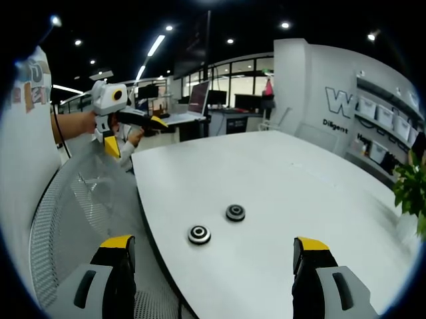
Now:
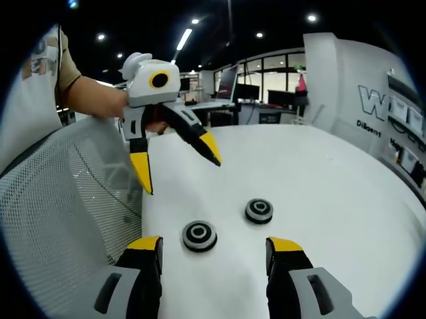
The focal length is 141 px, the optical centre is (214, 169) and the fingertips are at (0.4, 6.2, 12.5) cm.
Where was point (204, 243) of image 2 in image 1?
[202, 238]
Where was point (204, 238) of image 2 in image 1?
[203, 235]
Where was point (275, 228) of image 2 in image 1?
[248, 223]
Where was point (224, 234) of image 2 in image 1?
[214, 232]
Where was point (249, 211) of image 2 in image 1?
[229, 213]
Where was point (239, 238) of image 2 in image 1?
[224, 233]
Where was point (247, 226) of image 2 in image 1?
[228, 223]
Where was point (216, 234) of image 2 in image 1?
[210, 232]
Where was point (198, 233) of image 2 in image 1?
[198, 232]
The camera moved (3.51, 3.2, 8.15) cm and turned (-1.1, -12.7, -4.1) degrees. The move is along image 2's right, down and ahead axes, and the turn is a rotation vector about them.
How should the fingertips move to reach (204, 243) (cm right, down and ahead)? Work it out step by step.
Match in image 1: (202, 238)
Lens distortion: small
Corrected for the turn = (202, 238) rotated by (1.1, 12.7, 4.1) degrees = (229, 235)
Shift in x = 229 - 204 = 25 px
Pixels from centre = 229 - 214 = 15 px
Depth = (focal length · move right - pixels from centre · move ahead) / shift = (141 · 3.51 - 15 · 8.15) / 25 = (494.91 - 122.25) / 25 = 372.66 / 25 = 14.9 cm
Right of the camera ≈ -1.2 cm
Down from the camera ≈ 8.8 cm
Offset = (right, down, depth) - fingertips = (-1.2, 8.8, 14.9) - (0.4, 6.2, 12.5) = (-1.6, 2.6, 2.4) cm
Would the fingertips close on that exact spot? no
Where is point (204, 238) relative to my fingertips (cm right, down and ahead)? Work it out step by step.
Match in image 1: (203, 235)
Lens distortion: too large to triangulate
Depth ≈ 15.5 cm
Right of the camera ≈ -1.2 cm
Down from the camera ≈ 8.4 cm
Offset = (right, down, depth) - fingertips = (-1.2, 8.4, 15.5) - (0.4, 6.2, 12.5) = (-1.6, 2.2, 3.0) cm
Would the fingertips close on that exact spot? no
